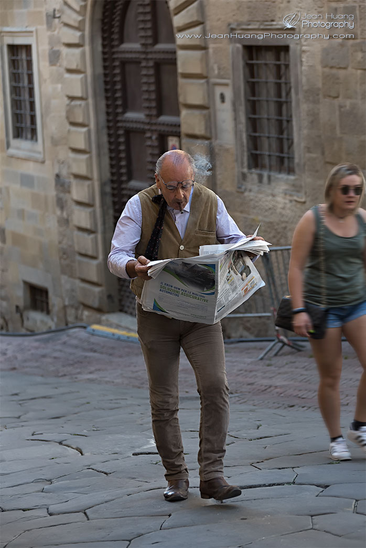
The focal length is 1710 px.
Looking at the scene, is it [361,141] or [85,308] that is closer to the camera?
[361,141]

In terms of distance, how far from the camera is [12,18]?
27.2 m

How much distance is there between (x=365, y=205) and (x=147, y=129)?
7157 millimetres

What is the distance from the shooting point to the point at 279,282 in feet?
60.0

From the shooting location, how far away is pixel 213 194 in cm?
827

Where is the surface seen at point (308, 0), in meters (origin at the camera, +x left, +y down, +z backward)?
(-1.24, -2.71, -16.92)

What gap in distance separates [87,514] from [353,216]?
6.89 feet

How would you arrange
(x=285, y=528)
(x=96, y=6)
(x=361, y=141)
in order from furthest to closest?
(x=96, y=6) → (x=361, y=141) → (x=285, y=528)

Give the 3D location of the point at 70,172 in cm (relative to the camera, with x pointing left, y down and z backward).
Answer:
(171, -153, -2595)

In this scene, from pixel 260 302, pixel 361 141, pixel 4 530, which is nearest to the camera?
pixel 4 530

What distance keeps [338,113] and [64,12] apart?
8.64m

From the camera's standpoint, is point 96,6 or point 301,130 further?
point 96,6

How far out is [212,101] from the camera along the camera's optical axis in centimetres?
2012

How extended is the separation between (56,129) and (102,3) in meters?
3.39

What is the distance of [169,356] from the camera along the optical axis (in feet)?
27.2

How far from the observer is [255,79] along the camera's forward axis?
19047 millimetres

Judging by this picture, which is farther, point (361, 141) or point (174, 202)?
point (361, 141)

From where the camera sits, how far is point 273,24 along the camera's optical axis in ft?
58.4

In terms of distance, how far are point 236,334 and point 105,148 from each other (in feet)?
18.2

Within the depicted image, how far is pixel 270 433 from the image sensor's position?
11.2m

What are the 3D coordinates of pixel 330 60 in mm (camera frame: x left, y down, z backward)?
(-1446, -2091, -16766)

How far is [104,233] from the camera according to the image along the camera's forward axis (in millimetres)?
25172

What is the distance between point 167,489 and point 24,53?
19.7m
